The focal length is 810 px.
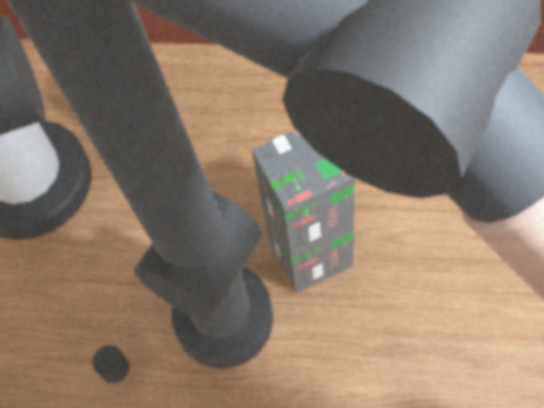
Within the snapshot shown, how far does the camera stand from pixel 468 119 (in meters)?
0.29

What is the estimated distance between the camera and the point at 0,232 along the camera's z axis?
899 mm

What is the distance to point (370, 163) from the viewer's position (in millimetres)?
331

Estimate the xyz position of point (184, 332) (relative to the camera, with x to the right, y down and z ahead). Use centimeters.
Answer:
(-8.6, 12.6, 81.6)

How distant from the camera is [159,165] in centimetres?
53.0

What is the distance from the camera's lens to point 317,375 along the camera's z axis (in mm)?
822

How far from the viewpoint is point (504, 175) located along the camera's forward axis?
12.68 inches

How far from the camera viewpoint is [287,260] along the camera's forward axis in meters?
0.82

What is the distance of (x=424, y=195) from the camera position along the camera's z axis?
0.33m

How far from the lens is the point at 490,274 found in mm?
854

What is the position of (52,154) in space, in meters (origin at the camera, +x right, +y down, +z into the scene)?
(-0.241, -0.055, 0.893)
